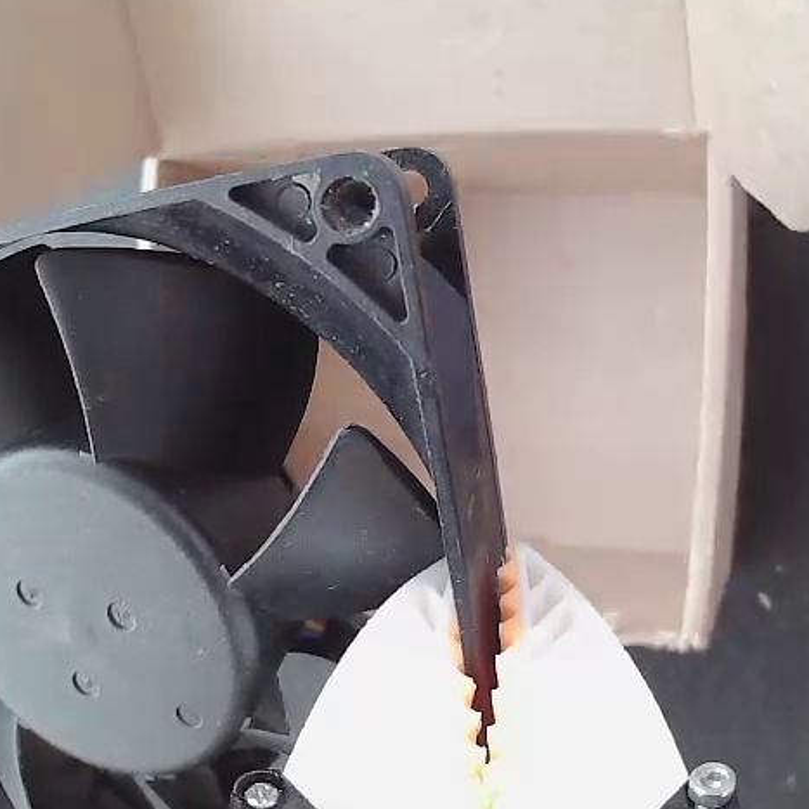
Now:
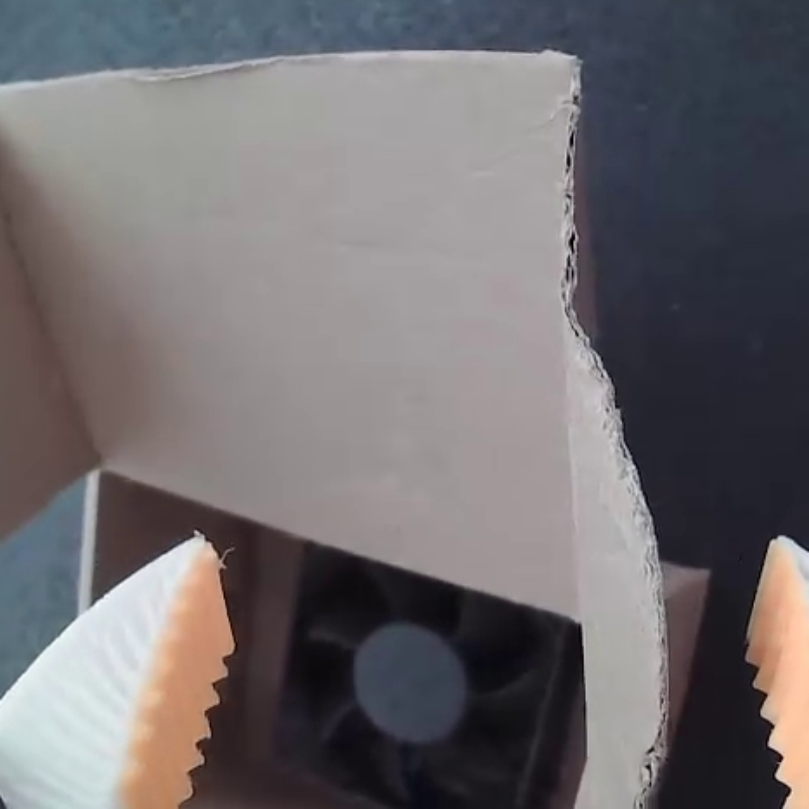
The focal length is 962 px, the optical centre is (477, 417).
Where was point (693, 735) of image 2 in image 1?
[769, 362]
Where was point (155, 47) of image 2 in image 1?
out of view
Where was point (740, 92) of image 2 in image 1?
out of view
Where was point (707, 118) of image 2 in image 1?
out of view
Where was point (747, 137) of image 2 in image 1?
out of view
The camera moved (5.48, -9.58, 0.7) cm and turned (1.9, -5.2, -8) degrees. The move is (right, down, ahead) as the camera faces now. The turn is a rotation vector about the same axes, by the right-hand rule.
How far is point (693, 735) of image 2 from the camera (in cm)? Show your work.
In image 1: (769, 362)
Lens distortion: too large to triangulate
Estimated depth ≈ 28.8 cm
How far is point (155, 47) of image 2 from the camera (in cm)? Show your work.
In image 1: out of view, so can't triangulate
Estimated depth ≈ 40.3 cm
